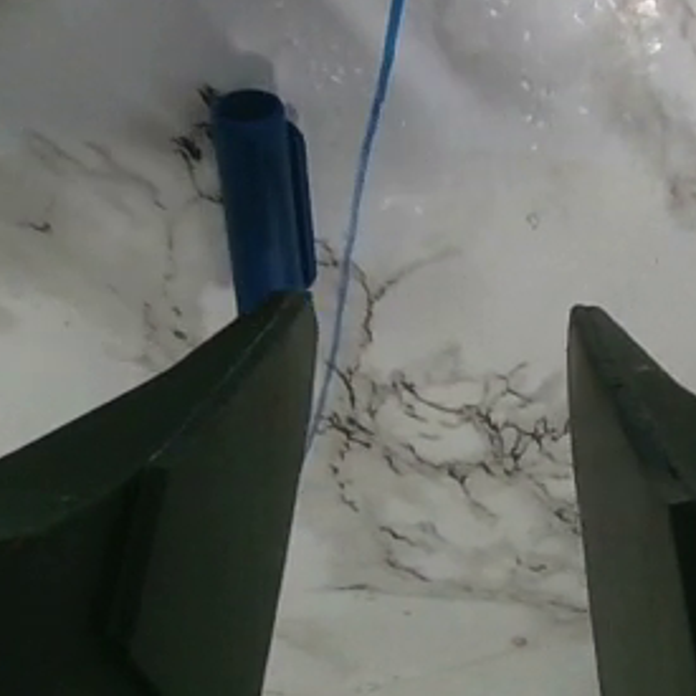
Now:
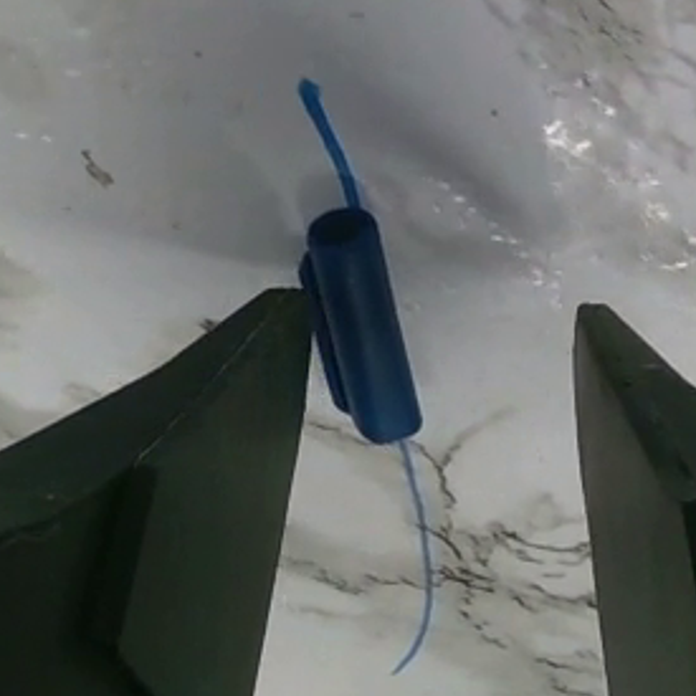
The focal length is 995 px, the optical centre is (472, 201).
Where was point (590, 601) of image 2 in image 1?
[456, 474]
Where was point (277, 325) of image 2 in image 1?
on the gripper
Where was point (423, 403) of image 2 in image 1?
[382, 227]
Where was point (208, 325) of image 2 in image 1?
[207, 93]
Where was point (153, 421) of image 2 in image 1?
on the gripper
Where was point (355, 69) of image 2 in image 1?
out of view
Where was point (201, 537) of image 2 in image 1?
on the gripper
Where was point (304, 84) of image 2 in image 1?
out of view
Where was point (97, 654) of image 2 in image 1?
on the gripper
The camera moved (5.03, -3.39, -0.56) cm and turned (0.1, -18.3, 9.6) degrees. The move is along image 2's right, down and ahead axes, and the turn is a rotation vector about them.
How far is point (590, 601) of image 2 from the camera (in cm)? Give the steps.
Match in image 1: (456, 474)
Lens distortion: small
With the camera's turn undone = (456, 474) rotated by (-0.1, 18.3, -9.6) degrees = (832, 462)
Shift in x = 832 − 590 = 242 px
Pixels from centre = 832 − 472 = 360 px
Depth = (focal length × move right − pixels from centre × move ahead) / shift = (995 × 5.03 − 360 × (-0.56)) / 242 = (5004.85 − (-201.6)) / 242 = 5206.45 / 242 = 21.5 cm
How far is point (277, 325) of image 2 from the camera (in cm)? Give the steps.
Match in image 1: it moves with the camera, so can't triangulate
Depth ≈ 13.0 cm
